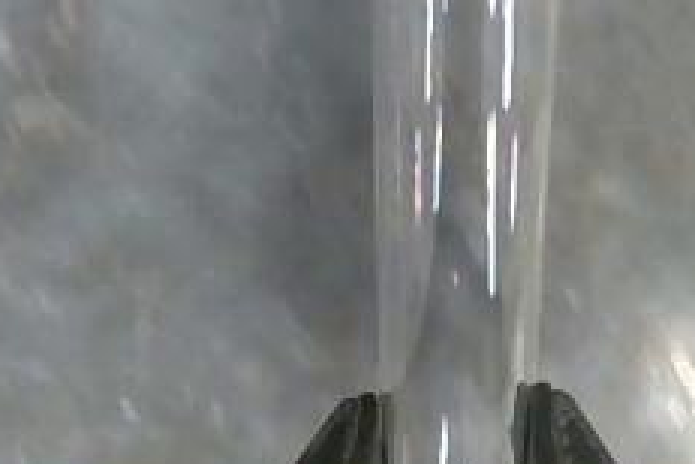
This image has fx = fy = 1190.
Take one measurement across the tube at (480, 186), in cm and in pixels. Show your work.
True size ≈ 1.9 cm
Edge pixels: (377, 186), (543, 186)
Apparent size = 543 - 377 = 166 px
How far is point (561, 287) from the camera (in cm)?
15.2
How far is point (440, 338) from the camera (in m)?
0.15
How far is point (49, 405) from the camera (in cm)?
16.2
